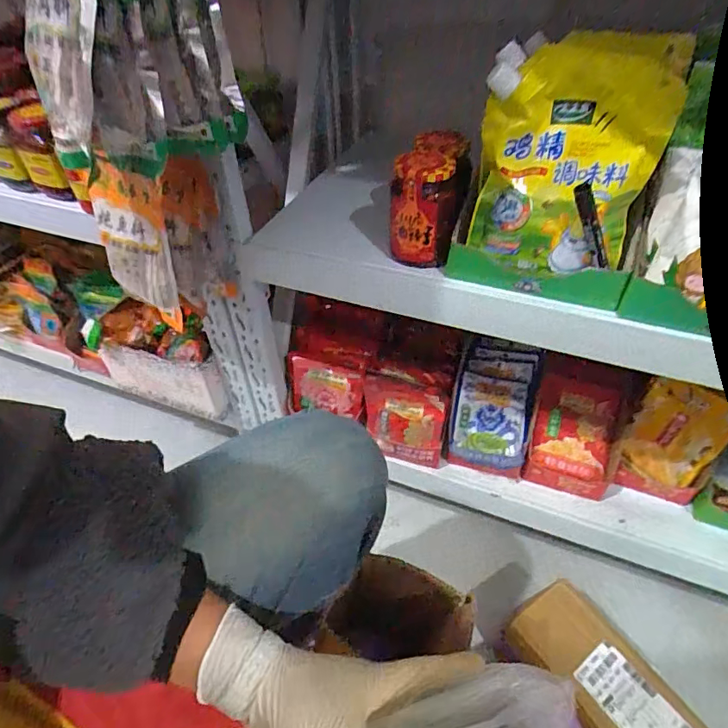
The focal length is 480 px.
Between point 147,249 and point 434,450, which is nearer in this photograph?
point 147,249

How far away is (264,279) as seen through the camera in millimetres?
597

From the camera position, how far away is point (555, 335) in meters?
0.486

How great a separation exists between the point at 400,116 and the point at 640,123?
0.470 meters

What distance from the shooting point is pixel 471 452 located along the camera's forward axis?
72.7 cm

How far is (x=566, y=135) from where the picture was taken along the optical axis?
1.308 feet

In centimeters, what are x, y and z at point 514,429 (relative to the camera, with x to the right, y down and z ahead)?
(22.9, 10.0, 73.4)

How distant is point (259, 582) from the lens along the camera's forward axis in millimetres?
387

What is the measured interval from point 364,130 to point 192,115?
16.37 inches

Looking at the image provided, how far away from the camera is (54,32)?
13.04 inches

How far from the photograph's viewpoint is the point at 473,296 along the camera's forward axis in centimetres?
49.9

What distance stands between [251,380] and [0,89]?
51.8 centimetres

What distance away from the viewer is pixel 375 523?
1.510 feet

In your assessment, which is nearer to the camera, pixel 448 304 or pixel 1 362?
pixel 448 304

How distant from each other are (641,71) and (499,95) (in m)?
0.099

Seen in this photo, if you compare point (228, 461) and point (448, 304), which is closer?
point (228, 461)

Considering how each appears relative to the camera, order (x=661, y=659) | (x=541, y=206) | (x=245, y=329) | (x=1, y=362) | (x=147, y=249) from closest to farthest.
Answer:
(x=541, y=206)
(x=147, y=249)
(x=245, y=329)
(x=661, y=659)
(x=1, y=362)

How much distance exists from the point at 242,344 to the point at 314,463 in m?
0.347

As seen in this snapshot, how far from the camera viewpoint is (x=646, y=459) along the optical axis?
733mm

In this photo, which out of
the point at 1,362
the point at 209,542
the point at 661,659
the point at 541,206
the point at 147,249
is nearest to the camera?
the point at 209,542

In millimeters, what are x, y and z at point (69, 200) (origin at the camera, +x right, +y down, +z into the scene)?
(-396, -219, 648)

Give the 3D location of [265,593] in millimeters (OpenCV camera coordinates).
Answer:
(-80, 186, 393)

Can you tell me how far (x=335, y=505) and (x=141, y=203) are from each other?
0.349 metres
